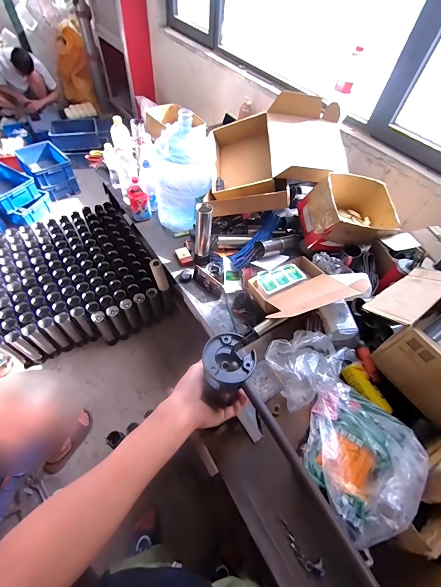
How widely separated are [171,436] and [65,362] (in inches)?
59.49

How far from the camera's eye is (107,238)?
1.785 metres

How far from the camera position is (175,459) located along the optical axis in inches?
51.50

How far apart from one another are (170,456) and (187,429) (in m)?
0.038

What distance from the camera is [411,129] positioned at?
4.222ft

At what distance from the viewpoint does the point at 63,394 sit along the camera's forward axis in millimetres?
1492

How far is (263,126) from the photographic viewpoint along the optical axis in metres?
1.278

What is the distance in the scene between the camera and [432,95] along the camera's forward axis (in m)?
1.186

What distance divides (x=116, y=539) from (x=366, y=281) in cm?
148.2

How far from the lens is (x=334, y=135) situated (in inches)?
50.67

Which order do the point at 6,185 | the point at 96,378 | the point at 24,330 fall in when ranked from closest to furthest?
the point at 24,330 → the point at 96,378 → the point at 6,185

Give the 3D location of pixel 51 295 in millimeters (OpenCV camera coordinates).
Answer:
(-944, 9, 1517)

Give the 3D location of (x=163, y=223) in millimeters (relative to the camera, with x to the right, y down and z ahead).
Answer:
(-292, -357, 1383)

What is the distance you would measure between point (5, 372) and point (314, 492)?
1.047m

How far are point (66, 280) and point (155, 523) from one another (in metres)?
1.313

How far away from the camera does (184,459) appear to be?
1311mm

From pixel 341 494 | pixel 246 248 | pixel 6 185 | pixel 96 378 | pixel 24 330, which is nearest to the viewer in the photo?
pixel 341 494

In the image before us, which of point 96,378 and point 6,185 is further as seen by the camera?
point 6,185

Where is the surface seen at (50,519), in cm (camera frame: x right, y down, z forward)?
(-19.1, 25.4, 30.6)

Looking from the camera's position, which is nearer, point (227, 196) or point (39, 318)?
point (227, 196)

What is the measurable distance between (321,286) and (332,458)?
20.66 inches

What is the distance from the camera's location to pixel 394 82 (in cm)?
125.0
